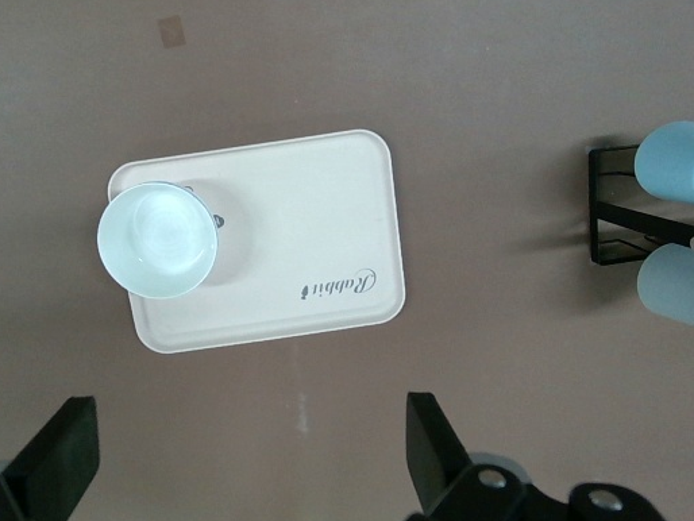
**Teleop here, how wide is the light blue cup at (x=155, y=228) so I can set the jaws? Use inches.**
4.7 inches

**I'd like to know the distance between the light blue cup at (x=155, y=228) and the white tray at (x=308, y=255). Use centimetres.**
16.9 centimetres

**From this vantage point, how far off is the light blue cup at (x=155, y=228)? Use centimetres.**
56.0 centimetres

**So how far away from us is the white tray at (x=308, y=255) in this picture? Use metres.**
0.587 metres

